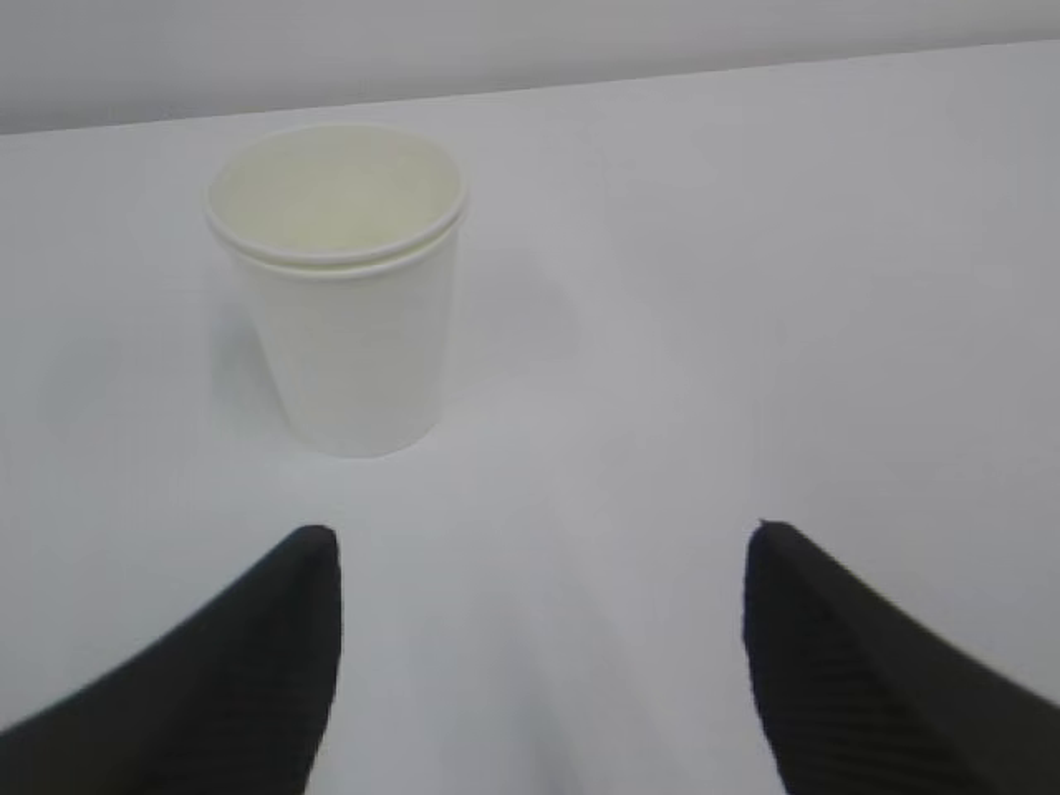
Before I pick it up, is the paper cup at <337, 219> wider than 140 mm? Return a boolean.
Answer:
false
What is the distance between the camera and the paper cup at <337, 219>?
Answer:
It's about 25.1 cm away.
